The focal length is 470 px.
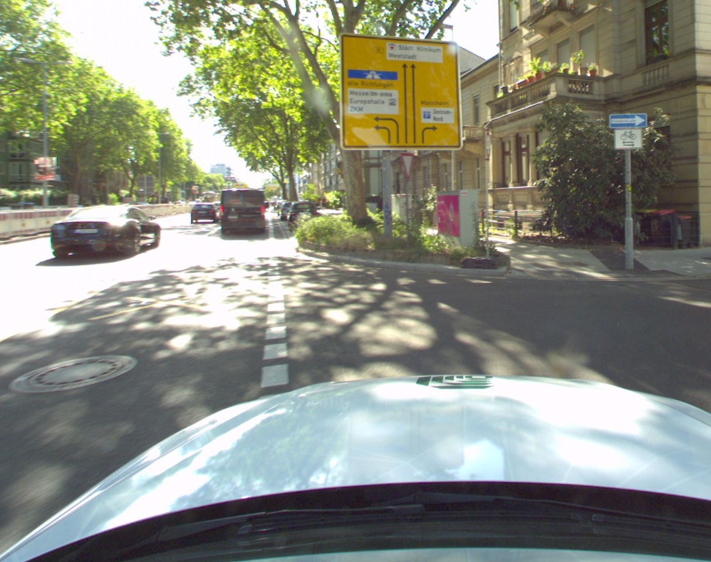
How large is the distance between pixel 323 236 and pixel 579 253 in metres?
7.91

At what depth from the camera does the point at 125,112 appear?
65.3m

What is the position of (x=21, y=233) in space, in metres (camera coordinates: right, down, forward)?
(-12.94, -2.10, 21.52)

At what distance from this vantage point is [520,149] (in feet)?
56.6

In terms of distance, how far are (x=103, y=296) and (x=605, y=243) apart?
11.6m

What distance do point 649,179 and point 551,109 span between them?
3.39m

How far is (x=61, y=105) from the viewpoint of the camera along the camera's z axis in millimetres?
43213

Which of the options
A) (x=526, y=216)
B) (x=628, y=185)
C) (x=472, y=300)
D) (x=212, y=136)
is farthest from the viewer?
(x=212, y=136)

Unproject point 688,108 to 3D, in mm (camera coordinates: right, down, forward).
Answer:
(9623, -4787, 11428)

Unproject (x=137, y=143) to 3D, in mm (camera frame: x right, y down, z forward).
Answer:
(-29861, -19460, 70621)

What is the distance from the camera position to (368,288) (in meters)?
8.23

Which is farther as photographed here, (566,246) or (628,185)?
(566,246)

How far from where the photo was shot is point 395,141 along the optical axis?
12.5 m

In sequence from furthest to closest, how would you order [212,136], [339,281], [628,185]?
[212,136] → [628,185] → [339,281]

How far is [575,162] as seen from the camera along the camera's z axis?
12.6 metres

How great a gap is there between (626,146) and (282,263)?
28.2 feet

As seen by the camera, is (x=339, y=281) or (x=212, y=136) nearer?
(x=339, y=281)

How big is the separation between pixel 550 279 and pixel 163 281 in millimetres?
7580

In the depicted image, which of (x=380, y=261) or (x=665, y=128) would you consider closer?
(x=380, y=261)

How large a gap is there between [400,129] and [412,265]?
416cm

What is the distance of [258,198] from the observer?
75.8ft

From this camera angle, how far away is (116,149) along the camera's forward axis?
72107 mm

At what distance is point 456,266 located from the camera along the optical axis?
1026 cm
